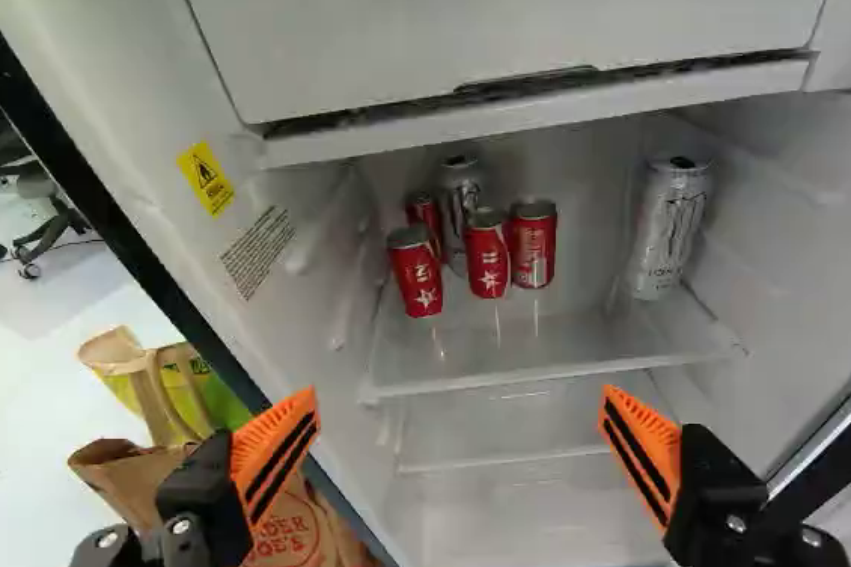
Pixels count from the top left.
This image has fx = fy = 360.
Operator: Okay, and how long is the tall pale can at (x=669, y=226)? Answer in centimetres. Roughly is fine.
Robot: 15 centimetres, roughly.
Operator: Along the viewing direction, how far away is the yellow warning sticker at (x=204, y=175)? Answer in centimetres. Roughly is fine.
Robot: That's 19 centimetres.
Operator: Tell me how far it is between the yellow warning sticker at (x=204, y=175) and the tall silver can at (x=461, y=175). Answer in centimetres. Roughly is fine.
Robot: About 29 centimetres, straight-line.
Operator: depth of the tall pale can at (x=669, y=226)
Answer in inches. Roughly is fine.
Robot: I'd estimate 14 inches.
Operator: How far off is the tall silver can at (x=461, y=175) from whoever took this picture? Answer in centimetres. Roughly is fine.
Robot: About 42 centimetres.
